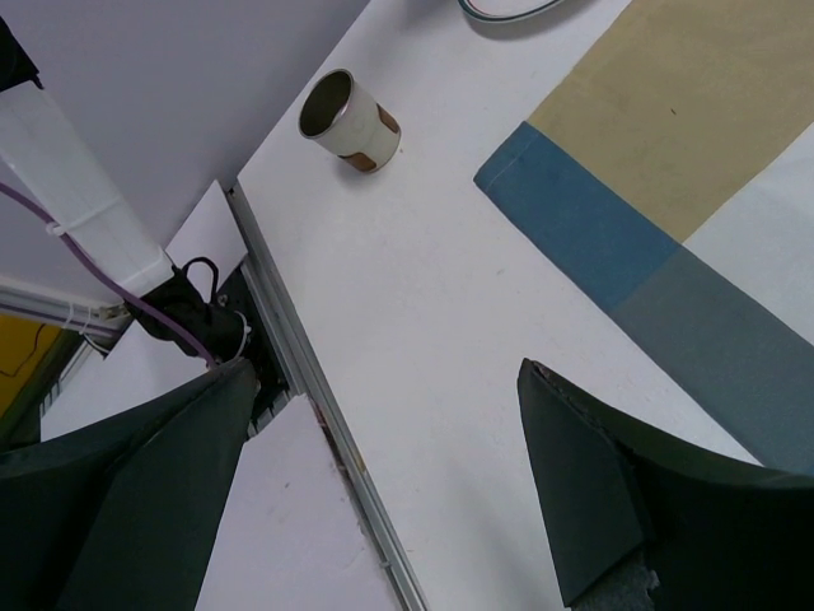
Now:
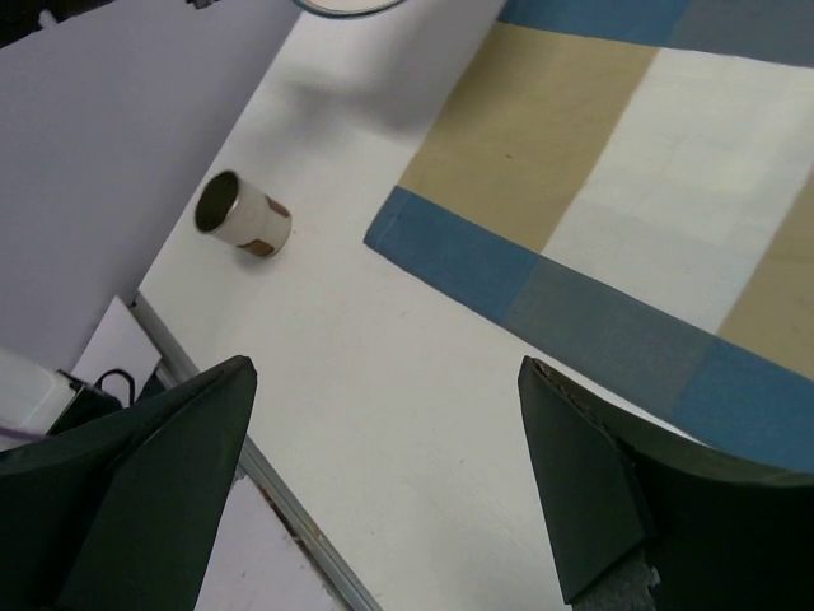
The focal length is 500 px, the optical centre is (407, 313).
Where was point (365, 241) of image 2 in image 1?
[476, 179]
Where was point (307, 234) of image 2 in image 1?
[413, 157]
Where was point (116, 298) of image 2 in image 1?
[215, 182]
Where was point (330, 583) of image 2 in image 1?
[365, 523]
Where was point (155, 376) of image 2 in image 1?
[239, 270]
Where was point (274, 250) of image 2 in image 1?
[376, 166]
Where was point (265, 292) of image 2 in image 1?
[358, 210]
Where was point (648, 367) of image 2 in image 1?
[783, 416]
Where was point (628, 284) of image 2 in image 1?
[788, 309]
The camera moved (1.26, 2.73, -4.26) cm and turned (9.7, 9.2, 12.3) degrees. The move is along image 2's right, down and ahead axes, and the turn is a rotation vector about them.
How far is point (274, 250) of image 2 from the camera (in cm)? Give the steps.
Same point in image 1: (376, 166)
Lens distortion: small
Without the rotation = (376, 166) rotated by (-9.7, -9.2, -12.3) degrees = (275, 270)
Parallax in y = 270 - 250 = 20 px
Pixels from centre = 270 - 313 = -43 px
Depth = (focal length * move down - pixels from centre * move ahead) / parallax = (500 * 2.73 - (-43) * (-4.26)) / 20 = (1365 - 183.18) / 20 = 1181.82 / 20 = 59.1 cm
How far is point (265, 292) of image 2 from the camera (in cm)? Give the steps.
Same point in image 1: (358, 210)
Lens distortion: small
Without the rotation = (358, 210) rotated by (-9.7, -9.2, -12.3) degrees = (265, 315)
Parallax in y = 315 - 292 = 23 px
Pixels from centre = 315 - 313 = 2 px
Depth = (focal length * move down - pixels from centre * move ahead) / parallax = (500 * 2.73 - 2 * (-4.26)) / 23 = (1365 - (-8.52)) / 23 = 1373.52 / 23 = 59.7 cm
